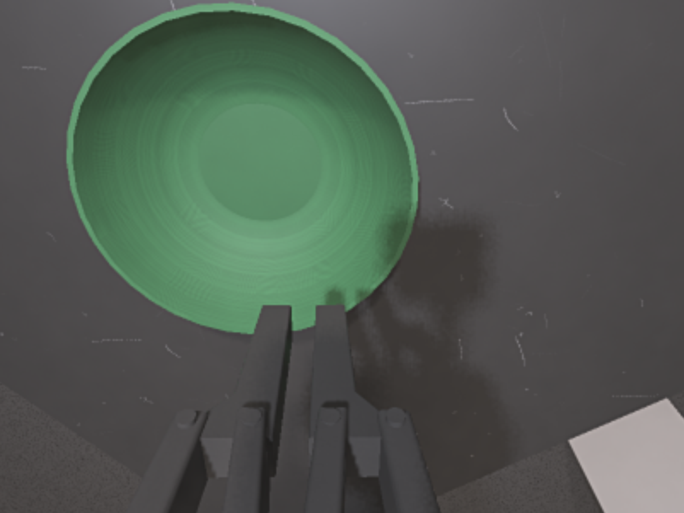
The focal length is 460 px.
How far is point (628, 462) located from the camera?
122.5cm

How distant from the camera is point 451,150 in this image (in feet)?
0.92

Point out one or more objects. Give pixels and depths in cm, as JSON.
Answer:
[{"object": "bowl", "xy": [241, 166], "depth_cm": 28.2}]

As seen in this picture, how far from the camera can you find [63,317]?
349 millimetres

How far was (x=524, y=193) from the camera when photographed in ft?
0.96

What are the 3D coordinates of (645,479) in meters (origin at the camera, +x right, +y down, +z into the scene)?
(0.755, 0.551, 1.175)

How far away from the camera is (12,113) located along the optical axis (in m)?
0.27

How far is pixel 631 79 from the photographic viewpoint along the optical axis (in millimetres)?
259

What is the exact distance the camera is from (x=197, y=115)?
0.869 feet

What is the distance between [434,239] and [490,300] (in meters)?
0.07

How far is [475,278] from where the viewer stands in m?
0.33

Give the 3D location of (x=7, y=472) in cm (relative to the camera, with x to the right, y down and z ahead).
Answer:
(-113.4, 73.1, 155.9)
